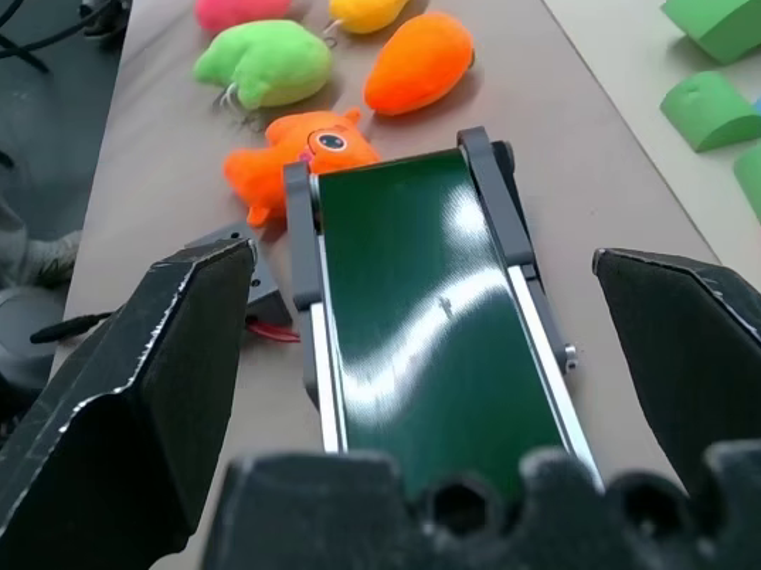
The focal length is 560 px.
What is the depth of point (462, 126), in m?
0.394
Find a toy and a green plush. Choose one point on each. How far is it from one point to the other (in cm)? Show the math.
Toy: at (323, 138), depth: about 33.7 cm
Green plush: at (275, 63), depth: about 39.6 cm
Offset across the image: about 7.4 cm
Depth offset = 39.6 - 33.7 = 5.9 cm
Straight-line distance = sqrt(offset across the image^2 + depth offset^2) = sqrt(7.4^2 + 5.9^2) = 9.5 cm
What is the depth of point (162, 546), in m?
0.067
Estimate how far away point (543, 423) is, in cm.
19.4
